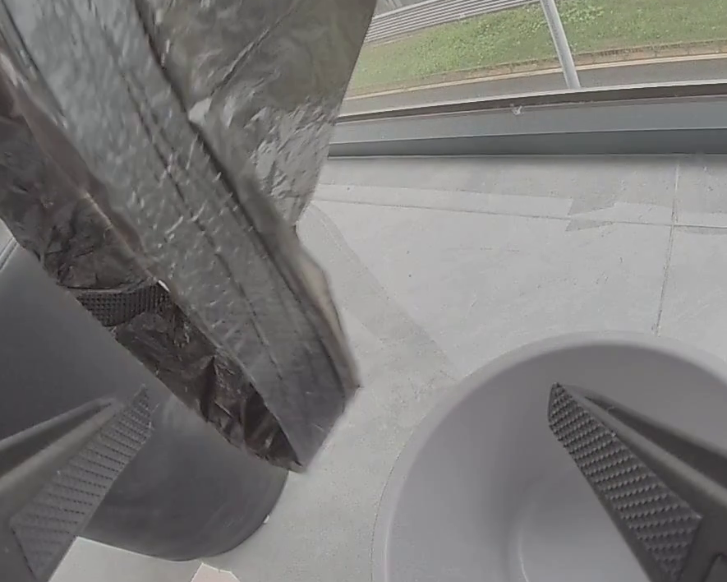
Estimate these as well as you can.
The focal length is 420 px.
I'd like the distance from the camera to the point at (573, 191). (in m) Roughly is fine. Approx. 0.58 m.
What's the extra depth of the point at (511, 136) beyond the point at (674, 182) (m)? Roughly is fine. Approx. 0.15 m.
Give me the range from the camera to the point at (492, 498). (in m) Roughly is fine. Approx. 0.35 m.
